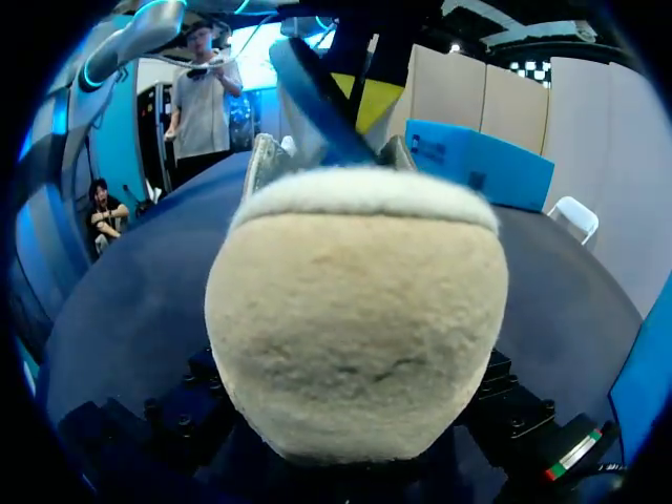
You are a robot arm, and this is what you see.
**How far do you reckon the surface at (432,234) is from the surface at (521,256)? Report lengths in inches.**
That's roughly 11.2 in.

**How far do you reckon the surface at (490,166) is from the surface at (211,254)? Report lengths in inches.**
That's roughly 18.8 in.

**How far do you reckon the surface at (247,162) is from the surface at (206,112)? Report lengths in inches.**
That's roughly 33.6 in.

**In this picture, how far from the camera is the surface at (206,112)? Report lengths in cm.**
The depth is 91.1 cm.

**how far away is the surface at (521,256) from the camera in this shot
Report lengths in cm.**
Maybe 23.6 cm.

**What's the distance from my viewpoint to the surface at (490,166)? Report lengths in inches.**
The camera is 13.4 in from the surface at (490,166).

